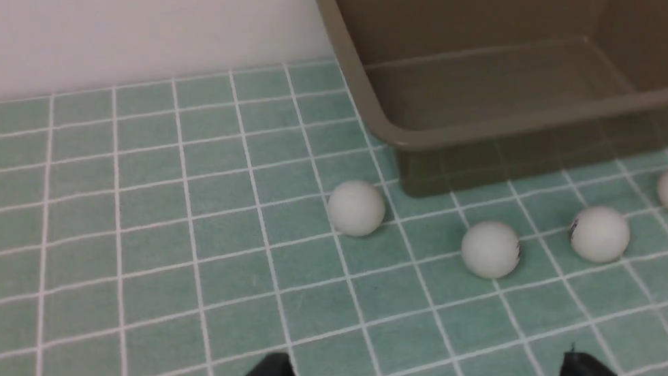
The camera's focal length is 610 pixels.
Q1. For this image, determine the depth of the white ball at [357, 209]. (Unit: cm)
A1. Around 41.5 cm.

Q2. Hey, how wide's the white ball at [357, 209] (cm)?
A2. Around 3.9 cm across.

